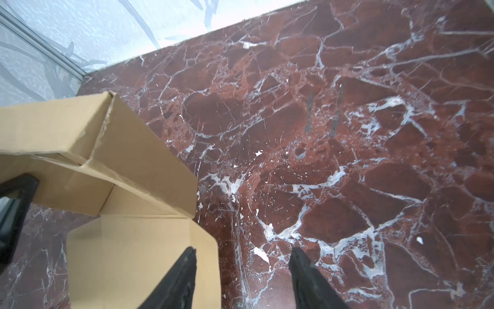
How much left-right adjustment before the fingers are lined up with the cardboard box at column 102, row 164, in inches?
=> 3.4 inches left
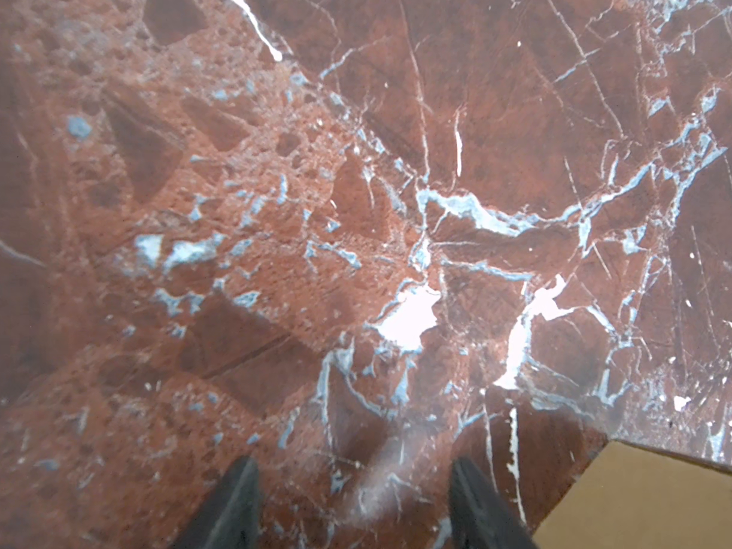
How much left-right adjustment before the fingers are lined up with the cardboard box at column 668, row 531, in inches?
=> 3.1 inches right
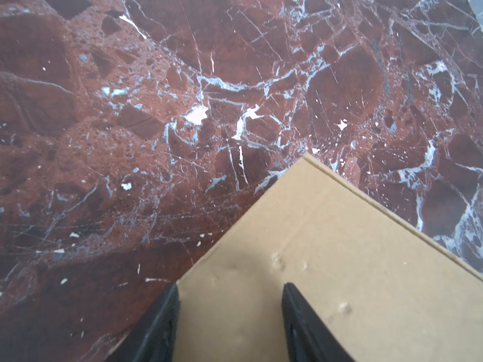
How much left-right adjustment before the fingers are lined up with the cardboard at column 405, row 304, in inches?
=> 3.8 inches right
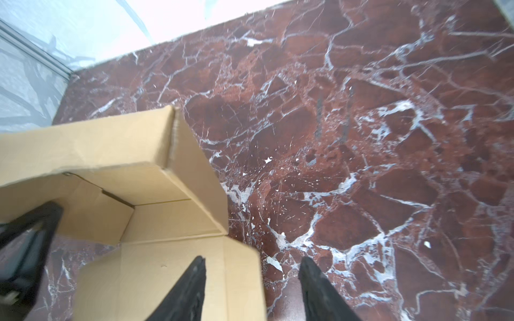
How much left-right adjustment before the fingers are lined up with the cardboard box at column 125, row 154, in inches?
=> 3.2 inches left
